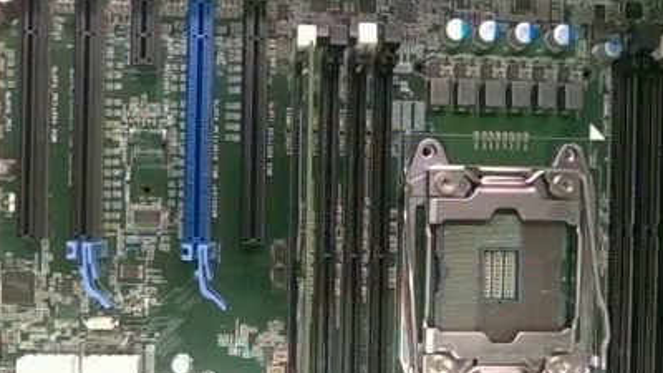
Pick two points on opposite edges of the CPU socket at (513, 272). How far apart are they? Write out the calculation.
Physical size: about 7.8 cm
Opposite edges: (401, 272), (597, 272)
Size in the image = 597 - 401 = 196 px
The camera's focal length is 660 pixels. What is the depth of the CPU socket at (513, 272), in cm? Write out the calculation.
Distance from the camera = focal length * physical size / size in the image = 660 * 7.8 / 196 = 26.3 cm
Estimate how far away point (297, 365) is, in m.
0.249
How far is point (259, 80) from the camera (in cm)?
24.7
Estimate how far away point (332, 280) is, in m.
0.249
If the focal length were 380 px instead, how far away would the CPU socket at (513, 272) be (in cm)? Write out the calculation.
Distance from the camera = focal length * physical size / size in the image = 380 * 7.8 / 196 = 15.1 cm
